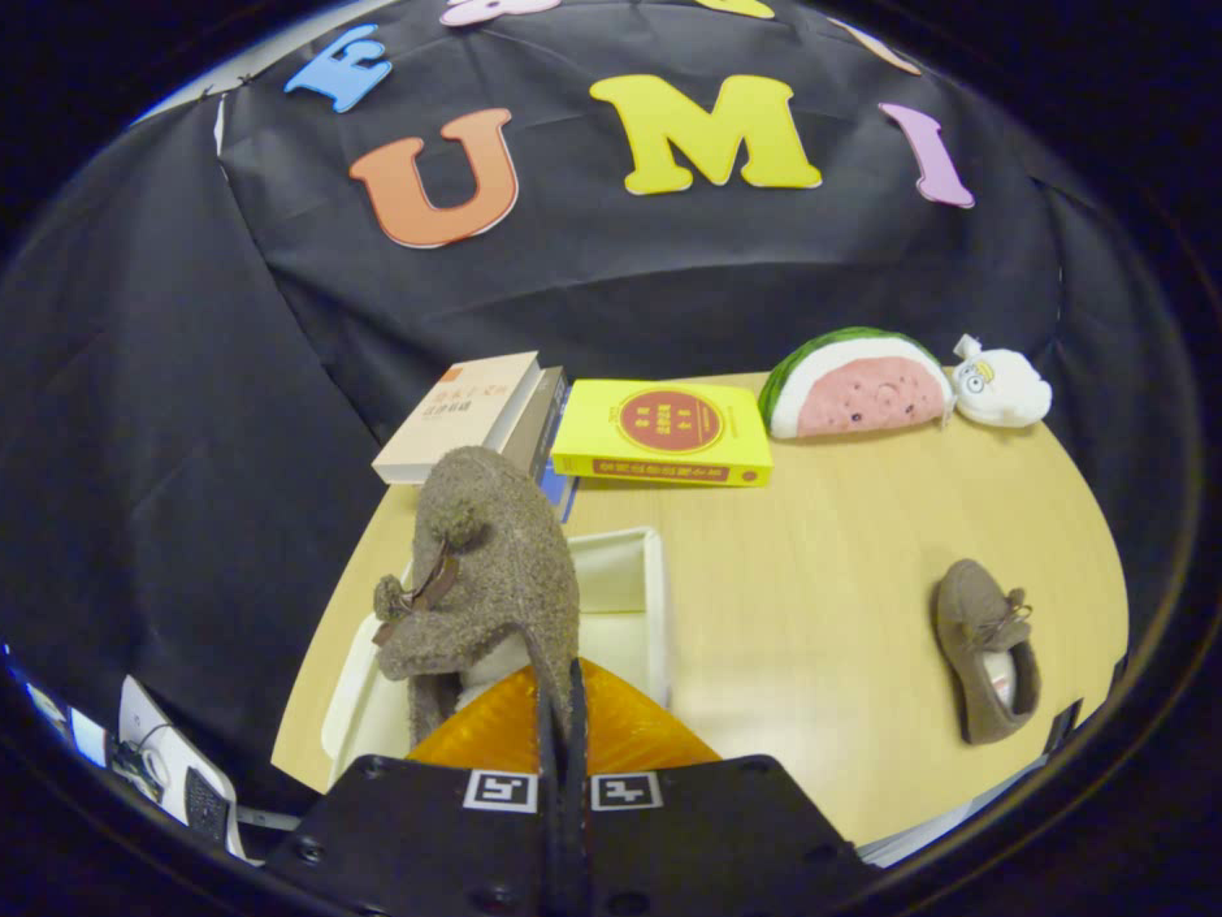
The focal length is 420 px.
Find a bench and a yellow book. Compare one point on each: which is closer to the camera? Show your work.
Bench: at (814, 611), depth ≈ 34.1 cm
Yellow book: at (664, 433), depth ≈ 50.9 cm
Compare the depths: 34.1 < 50.9
Answer: bench
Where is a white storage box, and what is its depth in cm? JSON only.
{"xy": [632, 585], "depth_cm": 31.0}
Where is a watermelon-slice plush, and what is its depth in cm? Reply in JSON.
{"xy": [856, 384], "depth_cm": 44.3}
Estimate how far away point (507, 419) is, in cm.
54.3
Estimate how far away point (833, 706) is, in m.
0.259
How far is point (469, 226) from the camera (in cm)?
63.3
